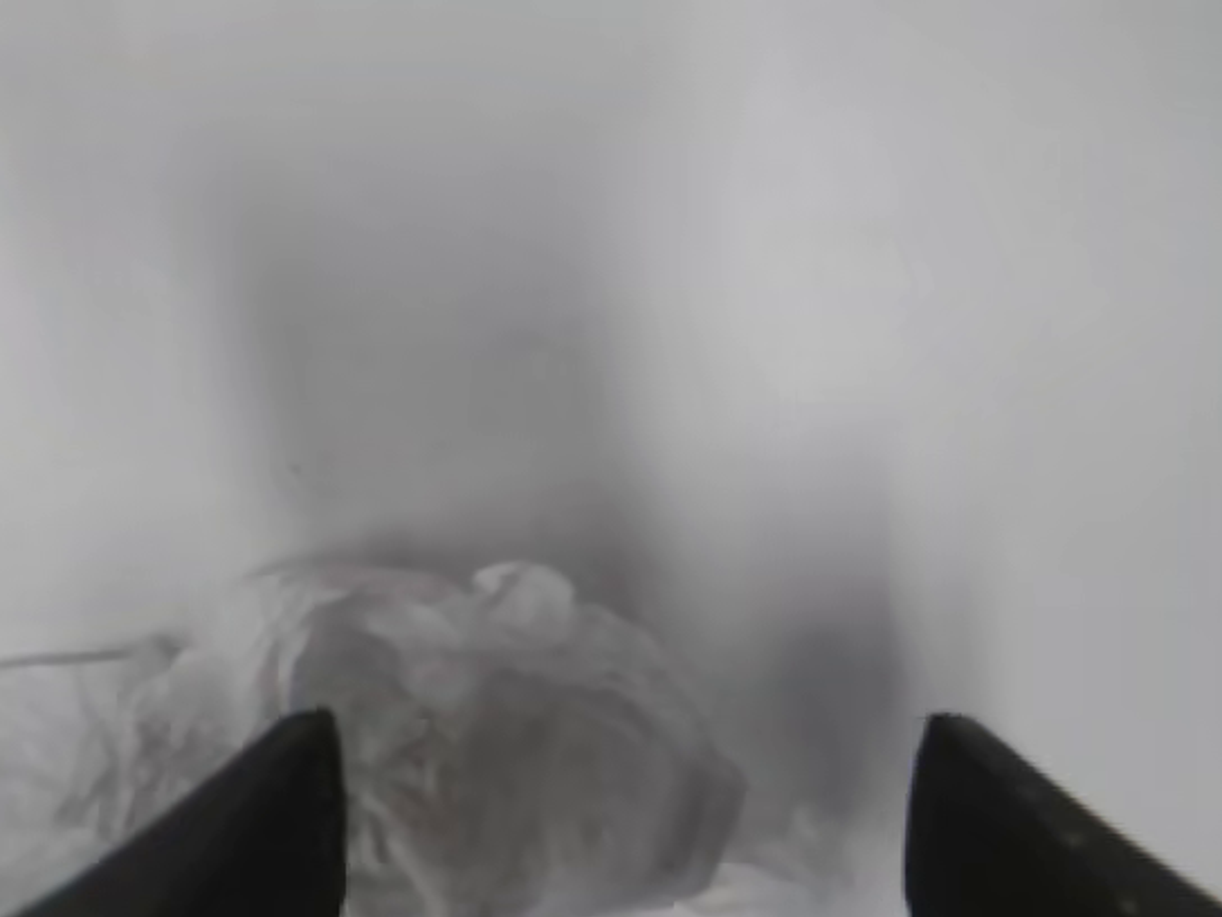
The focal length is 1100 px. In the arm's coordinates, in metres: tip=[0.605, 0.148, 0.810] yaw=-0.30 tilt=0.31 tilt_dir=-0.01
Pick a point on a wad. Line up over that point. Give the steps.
Wad: at (493, 767)
Going straight down, the gripper lands at: (559, 689)
Gap right in the image ~ -0.008 m
Gap up in the image ~ -0.010 m
Image right, in the arm's axes = (cos(yaw), sin(yaw)) = (cos(-0.30), sin(-0.30)) = (0.955, -0.296)
Image up, in the arm's axes = (-sin(yaw), cos(yaw)) = (0.296, 0.955)
Move = gap right * image right + gap up * image up = -0.008 * (0.955, -0.296) + (-0.010) * (0.296, 0.955) = (-0.011, -0.007) m
New position = tip + move = (0.605, 0.148) + (-0.011, -0.007) = (0.594, 0.141) m
Length of the move = sqrt((-0.011)**2 + (-0.007)**2) = 0.013 m
Lined up before the move (within 0.02 m)? 0.013 < 0.02, so yes
